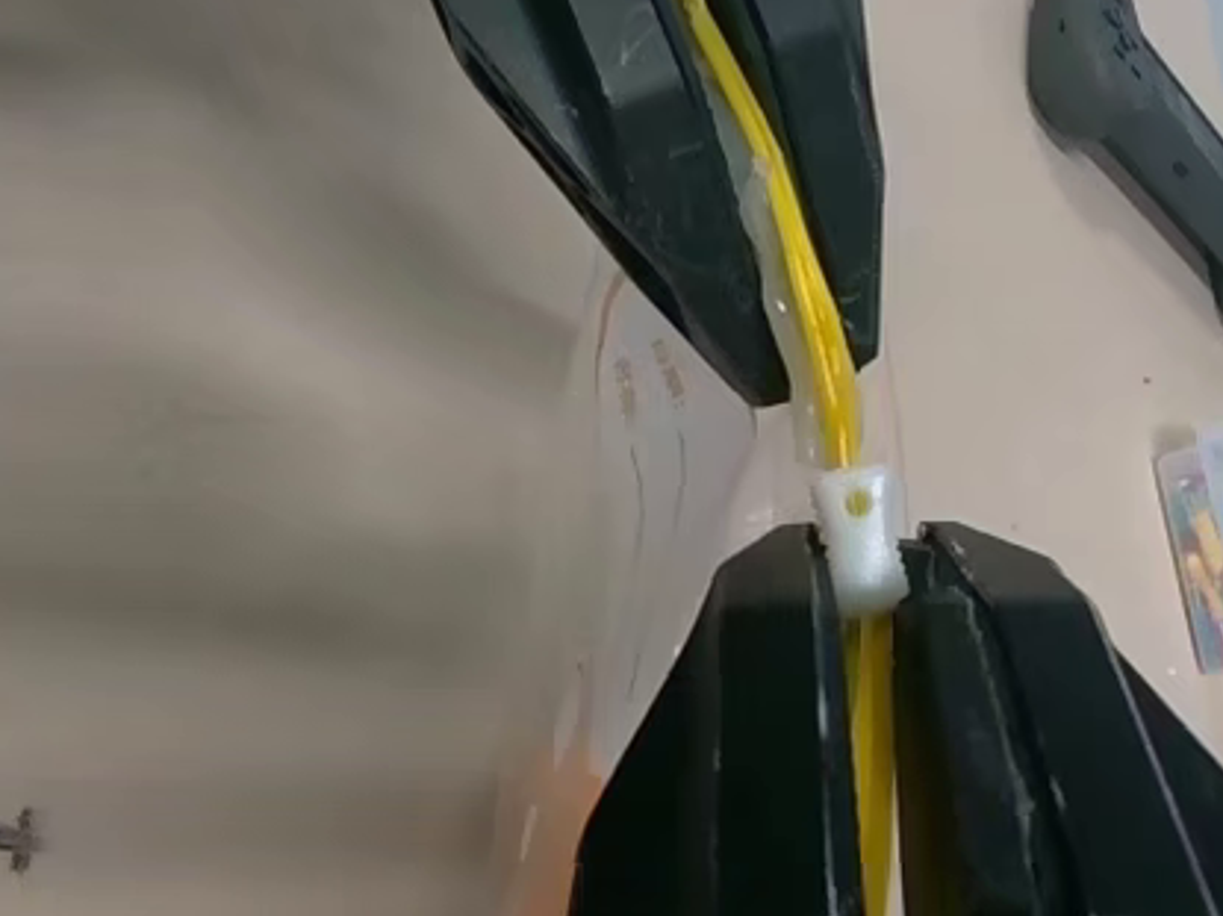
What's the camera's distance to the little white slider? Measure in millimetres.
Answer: 87 mm
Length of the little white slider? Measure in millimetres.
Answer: 11 mm
